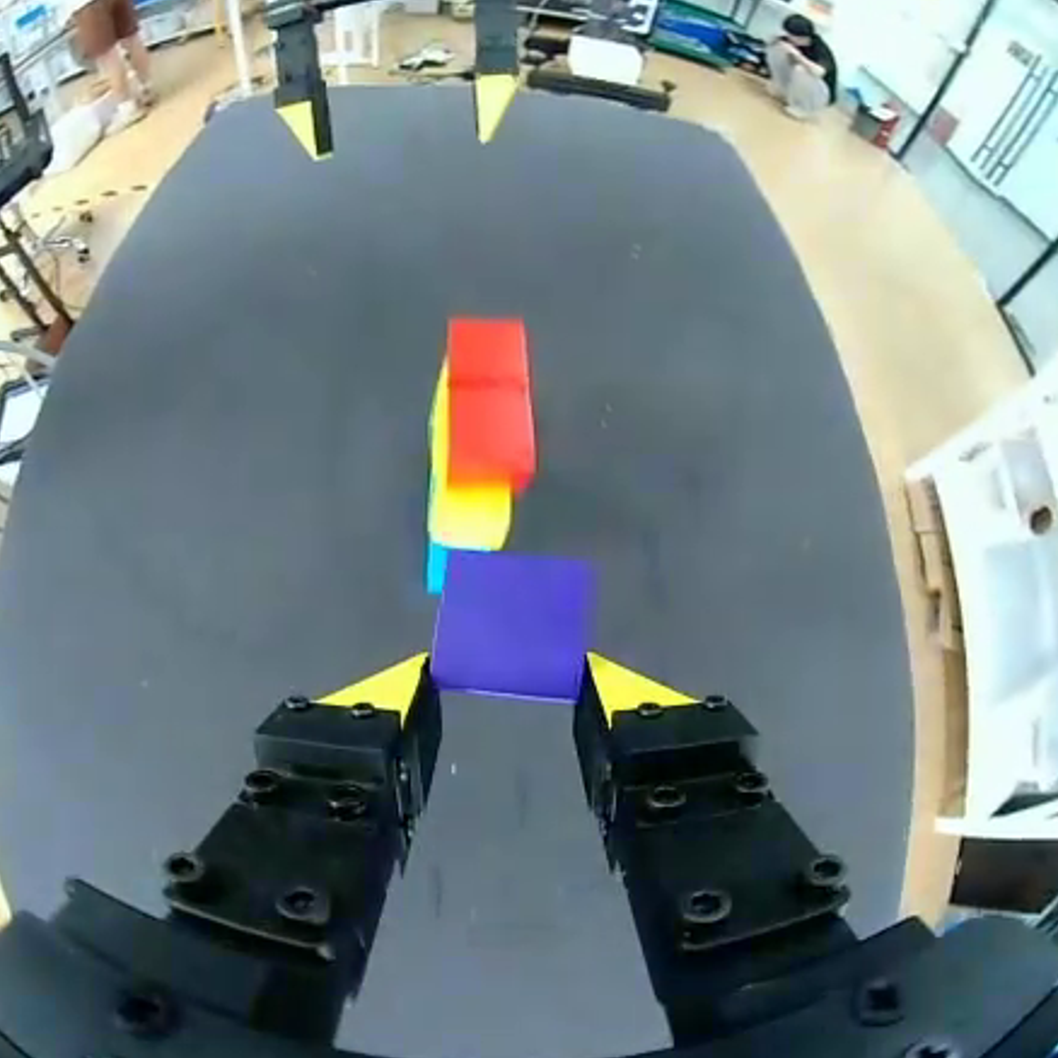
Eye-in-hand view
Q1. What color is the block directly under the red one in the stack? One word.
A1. Yellow

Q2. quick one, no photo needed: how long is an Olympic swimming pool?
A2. An Olympic swimming pool is 50 meters long.

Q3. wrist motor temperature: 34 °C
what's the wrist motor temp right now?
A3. The wrist motor is at 34 °C.

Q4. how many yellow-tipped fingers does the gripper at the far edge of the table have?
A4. two fingers

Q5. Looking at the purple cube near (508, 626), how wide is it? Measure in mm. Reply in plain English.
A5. The real-world width of the purple cube near (508, 626) is close to 30 mm.

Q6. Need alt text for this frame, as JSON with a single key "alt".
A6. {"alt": "Wrist view of a robot gripper and colored blocks on a dark tabletop"}

